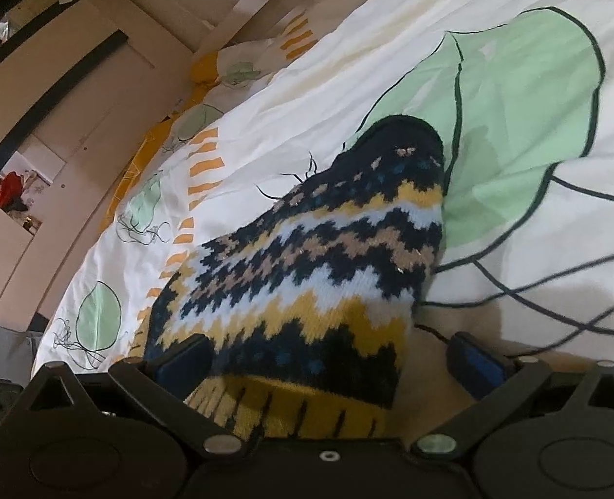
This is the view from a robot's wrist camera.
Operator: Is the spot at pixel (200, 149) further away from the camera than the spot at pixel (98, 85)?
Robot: No
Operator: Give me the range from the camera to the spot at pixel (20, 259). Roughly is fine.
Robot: About 79 cm
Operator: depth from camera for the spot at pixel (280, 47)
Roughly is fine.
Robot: About 83 cm
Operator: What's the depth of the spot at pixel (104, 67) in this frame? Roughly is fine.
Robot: About 97 cm
